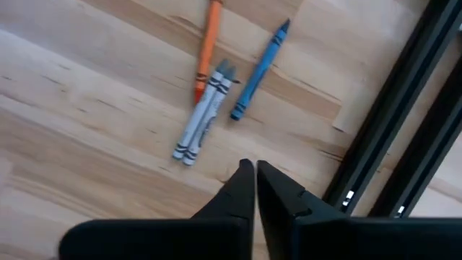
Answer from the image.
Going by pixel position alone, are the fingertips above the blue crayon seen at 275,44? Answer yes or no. No.
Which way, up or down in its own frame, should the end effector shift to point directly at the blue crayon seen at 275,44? up
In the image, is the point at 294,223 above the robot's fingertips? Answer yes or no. No.
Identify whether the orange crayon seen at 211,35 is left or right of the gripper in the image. left
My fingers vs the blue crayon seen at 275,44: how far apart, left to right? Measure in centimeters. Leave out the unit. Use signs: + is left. -2.2
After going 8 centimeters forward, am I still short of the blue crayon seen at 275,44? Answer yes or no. Yes.
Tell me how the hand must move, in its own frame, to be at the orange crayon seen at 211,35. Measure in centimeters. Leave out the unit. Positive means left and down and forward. [3.0, -6.2, 9.8]
